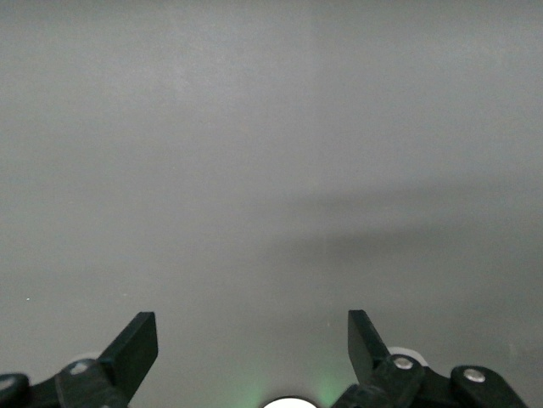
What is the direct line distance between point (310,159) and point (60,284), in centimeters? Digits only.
51.0

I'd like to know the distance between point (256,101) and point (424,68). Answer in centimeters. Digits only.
26.8

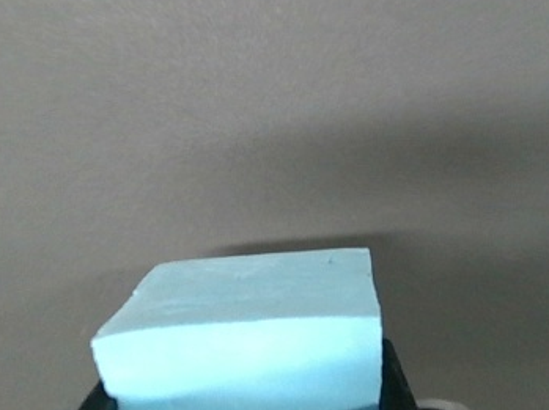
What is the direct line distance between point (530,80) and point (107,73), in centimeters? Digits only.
14.4

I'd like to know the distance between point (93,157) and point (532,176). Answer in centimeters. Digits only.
15.3

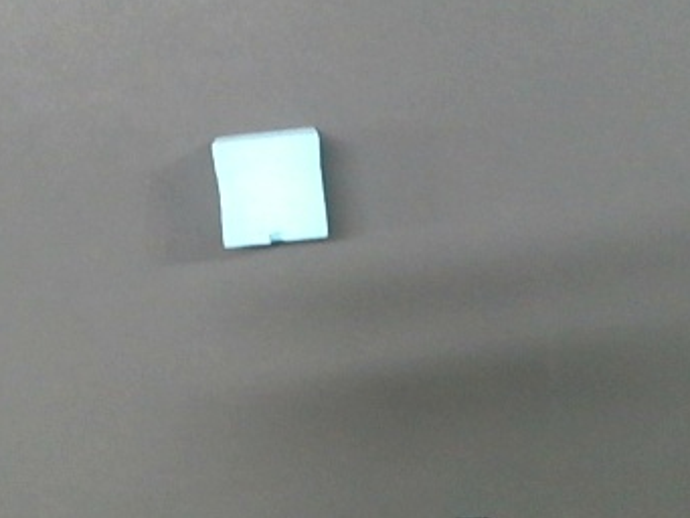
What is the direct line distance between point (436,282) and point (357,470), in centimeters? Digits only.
14.0

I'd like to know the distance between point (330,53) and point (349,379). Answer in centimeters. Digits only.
21.0

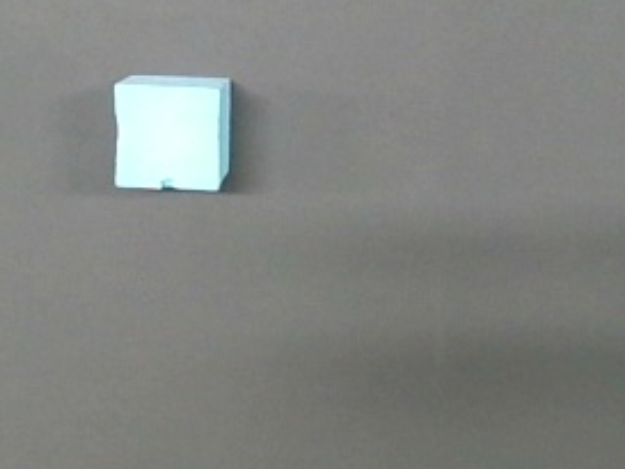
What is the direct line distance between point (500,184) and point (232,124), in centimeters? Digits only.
17.4

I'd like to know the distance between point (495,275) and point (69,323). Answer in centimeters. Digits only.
28.4

